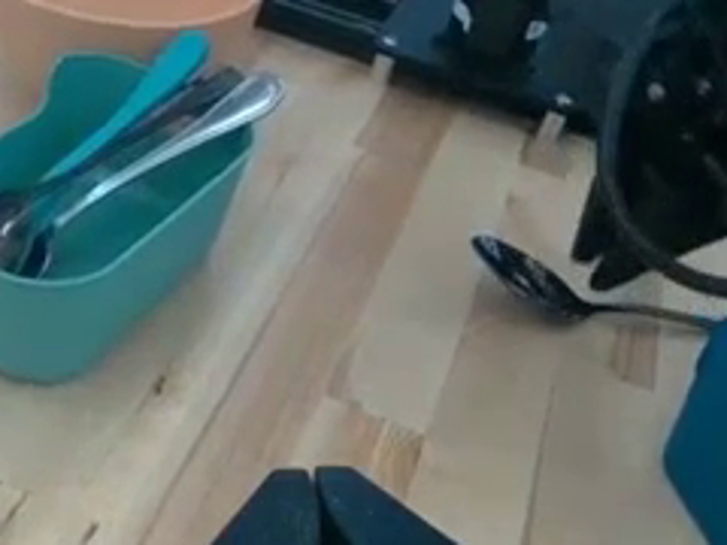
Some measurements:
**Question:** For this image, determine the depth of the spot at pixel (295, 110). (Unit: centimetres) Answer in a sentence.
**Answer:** The distance from the camera to the spot at pixel (295, 110) is 57.0 centimetres.

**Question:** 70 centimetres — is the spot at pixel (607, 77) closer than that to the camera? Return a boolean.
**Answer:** True

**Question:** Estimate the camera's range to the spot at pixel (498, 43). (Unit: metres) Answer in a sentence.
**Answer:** From the lens, the spot at pixel (498, 43) is about 0.610 metres away.

